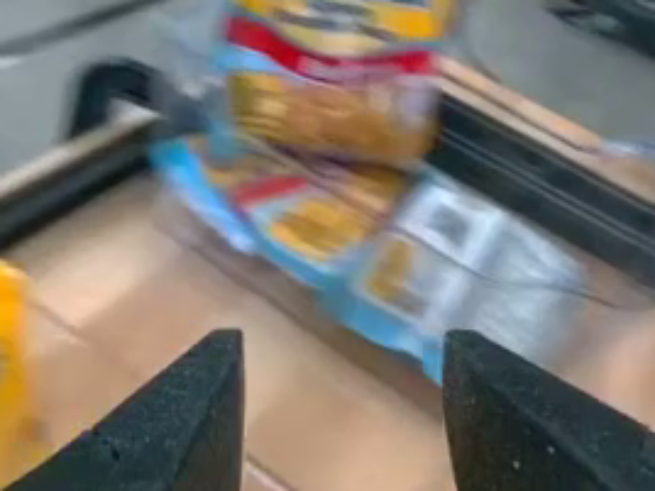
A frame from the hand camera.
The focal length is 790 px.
[request] Do you think the point at <35, 348> or the point at <507, 162> is closer to the camera? Answer in JSON.
[reply] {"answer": "point at <35, 348>"}
[request] Which has the larger distance to the camera, the point at <604, 57> or the point at <353, 247>? Answer in JSON.
[reply] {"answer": "point at <604, 57>"}
[request] depth of the point at <318, 233>
Give it in centimeters. Answer in JSON.
[reply] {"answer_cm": 39.6}
[request] What is the distance between the camera and the point at <279, 426> in centimeters? Answer in JSON.
[reply] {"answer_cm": 34.2}
[request] I want to know how far the point at <62, 458> is from the camera. Give it in centimeters. Answer in JSON.
[reply] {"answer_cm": 6.8}
